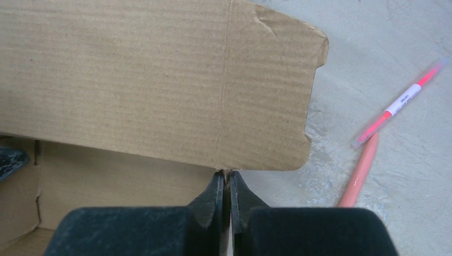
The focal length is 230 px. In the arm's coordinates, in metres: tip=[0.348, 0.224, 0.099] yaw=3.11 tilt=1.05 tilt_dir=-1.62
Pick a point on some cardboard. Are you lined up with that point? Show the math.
Cardboard: pixel (170, 80)
Spot straight below the gripper: (227, 172)
Offset right in the picture ≈ -0.030 m
Offset up in the picture ≈ 0.043 m
Picture right, in the arm's axes = (cos(yaw), sin(yaw)) = (cos(3.11), sin(3.11)) = (-1.000, 0.032)
Picture up, in the arm's axes = (-sin(yaw), cos(yaw)) = (-0.032, -1.000)
Move = offset right · picture right + offset up · picture up = -0.030 · (-1.000, 0.032) + 0.043 · (-0.032, -1.000) = (0.029, -0.044) m
New position = tip + move = (0.348, 0.224) + (0.029, -0.044) = (0.377, 0.180) m
Distance to move = √(0.029² + (-0.044)²) = 0.053 m
Lined up (within 0.02 m)? 0.053 ≥ 0.02, so no
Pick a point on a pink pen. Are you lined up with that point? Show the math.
Pink pen: pixel (414, 88)
Spot straight below the gripper: (227, 172)
Offset right in the picture ≈ 0.205 m
Offset up in the picture ≈ 0.095 m
Picture right, in the arm's axes = (cos(yaw), sin(yaw)) = (cos(3.11), sin(3.11)) = (-1.000, 0.032)
Picture up, in the arm's axes = (-sin(yaw), cos(yaw)) = (-0.032, -1.000)
Move = offset right · picture right + offset up · picture up = 0.205 · (-1.000, 0.032) + 0.095 · (-0.032, -1.000) = (-0.208, -0.088) m
New position = tip + move = (0.348, 0.224) + (-0.208, -0.088) = (0.140, 0.136) m
Distance to move = √((-0.208)² + (-0.088)²) = 0.226 m
Lined up (within 0.02 m)? 0.226 ≥ 0.02, so no
